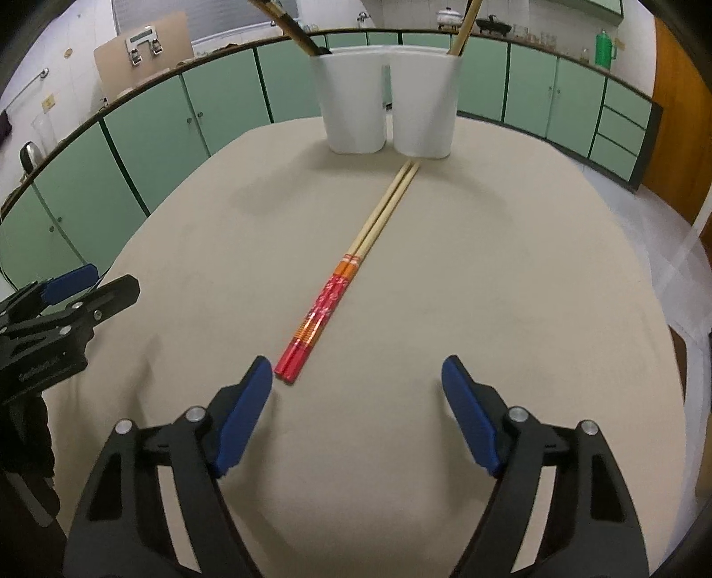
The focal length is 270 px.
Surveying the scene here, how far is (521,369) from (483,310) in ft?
0.14

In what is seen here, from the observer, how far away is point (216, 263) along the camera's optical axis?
0.20 metres

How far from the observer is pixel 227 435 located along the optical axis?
0.227 feet

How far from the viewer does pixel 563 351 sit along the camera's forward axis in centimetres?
12.4

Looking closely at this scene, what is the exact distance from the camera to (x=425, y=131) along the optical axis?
24.1 cm

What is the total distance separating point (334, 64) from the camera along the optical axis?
19.0 cm

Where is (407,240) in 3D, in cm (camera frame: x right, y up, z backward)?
(3.6, 3.6, -18.9)

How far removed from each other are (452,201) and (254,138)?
34.2cm

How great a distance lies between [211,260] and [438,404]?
19.3 centimetres

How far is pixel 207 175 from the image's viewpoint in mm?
313

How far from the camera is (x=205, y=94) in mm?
943

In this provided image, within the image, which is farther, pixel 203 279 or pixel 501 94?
pixel 501 94

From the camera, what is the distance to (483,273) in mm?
165

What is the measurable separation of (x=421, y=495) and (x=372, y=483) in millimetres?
23

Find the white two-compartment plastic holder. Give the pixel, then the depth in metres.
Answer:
(422, 104), 0.215 metres

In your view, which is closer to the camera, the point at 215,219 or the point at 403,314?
the point at 403,314

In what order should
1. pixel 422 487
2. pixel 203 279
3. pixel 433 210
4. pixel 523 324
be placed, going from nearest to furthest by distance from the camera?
pixel 422 487, pixel 523 324, pixel 203 279, pixel 433 210

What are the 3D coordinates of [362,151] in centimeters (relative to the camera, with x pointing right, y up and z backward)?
(0.7, 15.9, -28.1)
